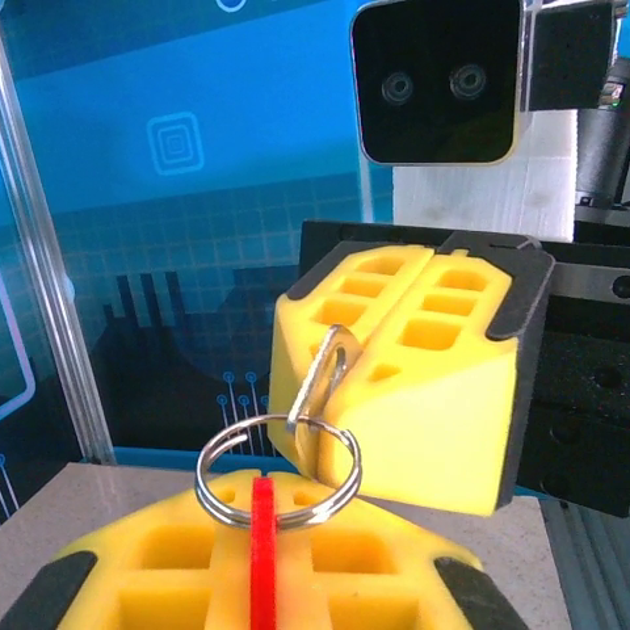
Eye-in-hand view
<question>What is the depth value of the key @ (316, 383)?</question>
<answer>3.4 inches</answer>
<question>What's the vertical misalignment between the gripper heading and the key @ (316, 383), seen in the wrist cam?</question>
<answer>Up by 0.9 inches</answer>
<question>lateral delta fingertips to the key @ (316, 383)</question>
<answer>Right by 0.3 inches</answer>
